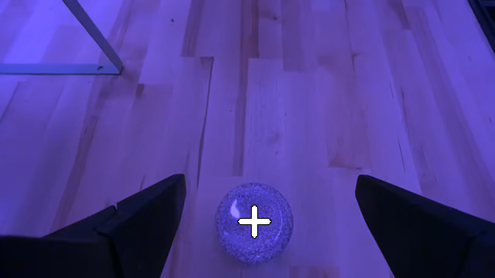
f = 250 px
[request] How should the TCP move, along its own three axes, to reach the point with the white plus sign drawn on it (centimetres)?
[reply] Move 0.7 cm left, 6.9 cm down and 6.4 cm forward.
